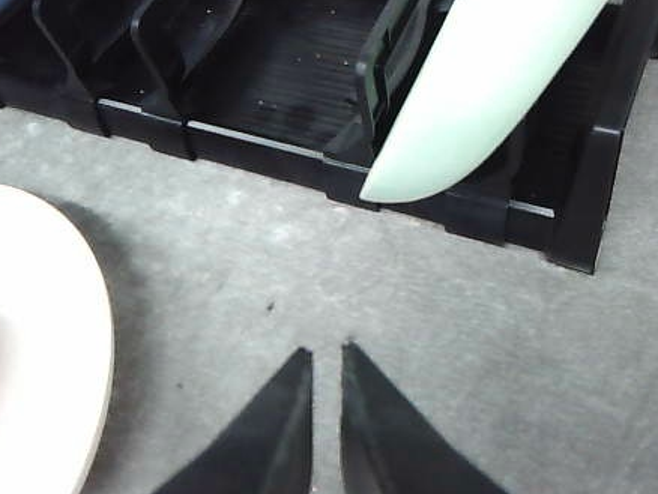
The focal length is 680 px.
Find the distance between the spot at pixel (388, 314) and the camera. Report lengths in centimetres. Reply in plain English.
The range from the camera to the spot at pixel (388, 314) is 25.2 cm.

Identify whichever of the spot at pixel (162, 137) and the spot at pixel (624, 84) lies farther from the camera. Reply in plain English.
Checking the spot at pixel (162, 137) against the spot at pixel (624, 84), the farther from the camera turns out to be the spot at pixel (162, 137).

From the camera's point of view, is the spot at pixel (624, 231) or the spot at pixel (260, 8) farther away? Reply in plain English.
Of the spot at pixel (260, 8) and the spot at pixel (624, 231), the one sitting further away is the spot at pixel (260, 8).

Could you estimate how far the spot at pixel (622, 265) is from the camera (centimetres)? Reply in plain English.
From the look of it, the spot at pixel (622, 265) is 24.2 cm from the camera.

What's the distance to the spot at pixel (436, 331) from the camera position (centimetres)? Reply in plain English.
From the lens, the spot at pixel (436, 331) is about 24.5 cm away.

